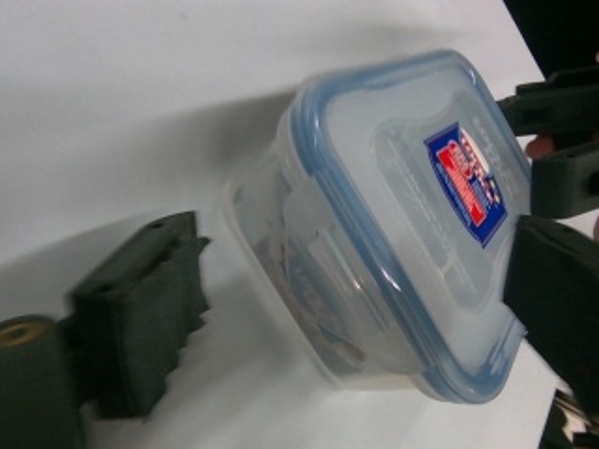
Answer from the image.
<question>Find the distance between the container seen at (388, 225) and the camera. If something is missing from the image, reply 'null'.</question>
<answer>That's 0.088 metres.</answer>
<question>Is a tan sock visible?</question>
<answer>no</answer>
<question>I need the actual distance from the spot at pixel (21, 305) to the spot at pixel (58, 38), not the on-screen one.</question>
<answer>About 0.075 metres apart.</answer>
